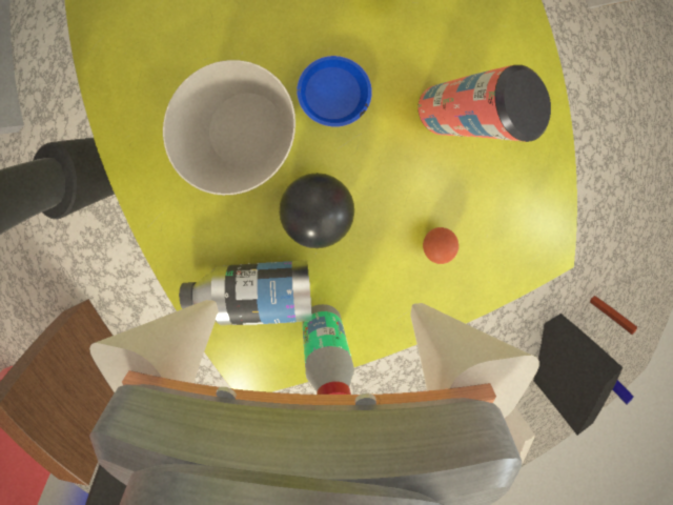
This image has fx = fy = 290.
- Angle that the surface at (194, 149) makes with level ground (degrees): 81
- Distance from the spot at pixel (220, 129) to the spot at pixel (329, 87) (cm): 11
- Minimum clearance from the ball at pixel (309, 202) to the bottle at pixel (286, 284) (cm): 2
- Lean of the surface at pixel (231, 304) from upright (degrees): 77
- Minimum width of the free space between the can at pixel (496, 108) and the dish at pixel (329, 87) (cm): 5
